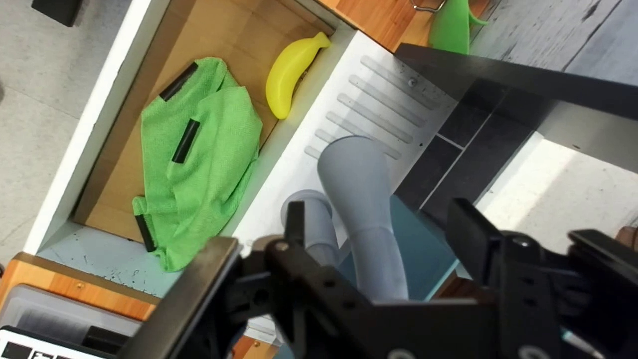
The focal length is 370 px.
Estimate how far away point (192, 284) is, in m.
0.100
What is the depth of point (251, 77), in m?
0.390
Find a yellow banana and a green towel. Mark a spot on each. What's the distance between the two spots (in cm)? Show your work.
Yellow banana: pixel (289, 75), depth ~ 37.8 cm
Green towel: pixel (209, 150), depth ~ 37.6 cm
Difference across the image ~ 11.3 cm
Depth difference = 37.8 - 37.6 = 0.2 cm
Straight-line distance = sqrt(difference across the image**2 + depth difference**2) = sqrt(11.3**2 + 0.2**2) = 11.3 cm
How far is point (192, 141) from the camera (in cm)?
37.9
